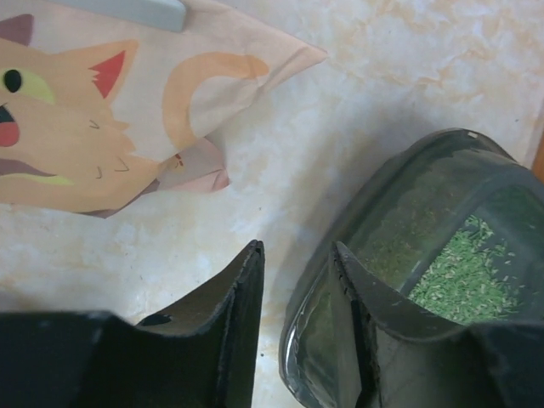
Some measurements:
distance pixel (168, 329) to the cat-printed paper bag @ (75, 127):
0.16m
depth to pixel (18, 164):
0.20m
pixel (168, 329) distance to camera:
0.07m
more distant: pixel (422, 226) or the cat-printed paper bag @ (75, 127):
Pixel (422, 226)
which nearer pixel (344, 305) vs pixel (524, 54):
Pixel (344, 305)
est. distance pixel (344, 305) to pixel (422, 226):
0.16m
